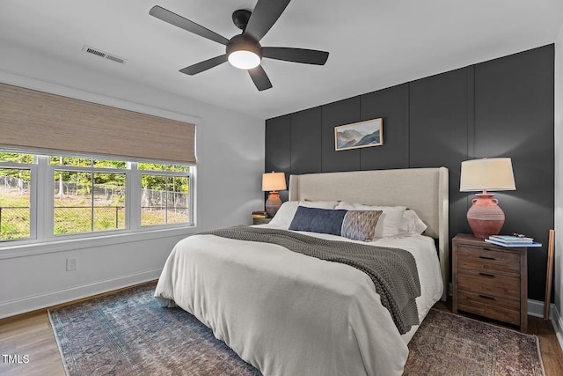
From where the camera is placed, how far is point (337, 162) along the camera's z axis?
4.07m

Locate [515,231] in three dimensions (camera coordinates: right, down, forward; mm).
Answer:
(2290, 421, 2635)

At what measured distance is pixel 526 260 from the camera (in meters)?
2.18

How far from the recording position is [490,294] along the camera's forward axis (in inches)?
92.6

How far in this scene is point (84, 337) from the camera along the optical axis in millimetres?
2152

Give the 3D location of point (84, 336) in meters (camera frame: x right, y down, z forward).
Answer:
(-1.58, 1.19, 2.16)

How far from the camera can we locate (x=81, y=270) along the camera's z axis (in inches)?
117

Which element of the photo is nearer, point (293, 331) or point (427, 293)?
point (293, 331)

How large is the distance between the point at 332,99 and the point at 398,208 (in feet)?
6.27

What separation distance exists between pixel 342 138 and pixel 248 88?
59.5 inches

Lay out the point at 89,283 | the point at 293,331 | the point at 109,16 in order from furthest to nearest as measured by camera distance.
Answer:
the point at 89,283 → the point at 109,16 → the point at 293,331

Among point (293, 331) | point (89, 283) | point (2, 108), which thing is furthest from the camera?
point (89, 283)

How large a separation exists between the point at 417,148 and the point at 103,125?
3.74 meters

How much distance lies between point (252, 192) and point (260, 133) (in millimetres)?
1121

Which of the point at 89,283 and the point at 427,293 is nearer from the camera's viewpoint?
the point at 427,293

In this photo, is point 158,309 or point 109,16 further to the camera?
point 158,309

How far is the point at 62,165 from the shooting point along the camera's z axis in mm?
2945

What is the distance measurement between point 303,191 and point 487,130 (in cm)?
245

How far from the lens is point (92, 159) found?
319cm

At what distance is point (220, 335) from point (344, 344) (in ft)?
3.42

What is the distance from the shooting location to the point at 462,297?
2.50 m

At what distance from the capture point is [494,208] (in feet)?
8.13

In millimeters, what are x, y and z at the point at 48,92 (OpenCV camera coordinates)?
(-2386, -983, 2766)
